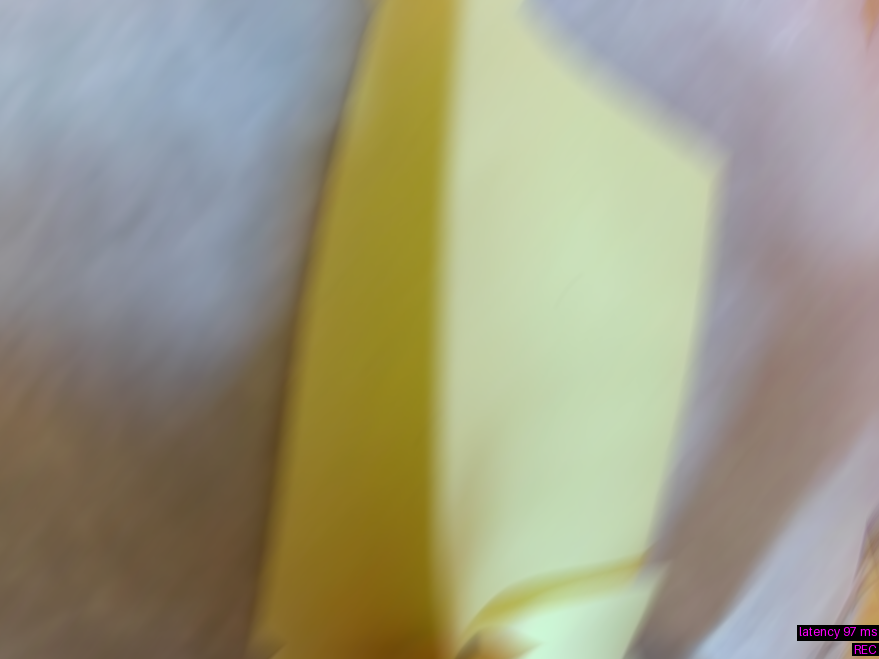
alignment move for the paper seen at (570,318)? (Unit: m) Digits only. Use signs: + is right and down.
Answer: 0.030, -0.039
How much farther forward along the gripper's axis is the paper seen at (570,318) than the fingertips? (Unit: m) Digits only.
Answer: 0.037
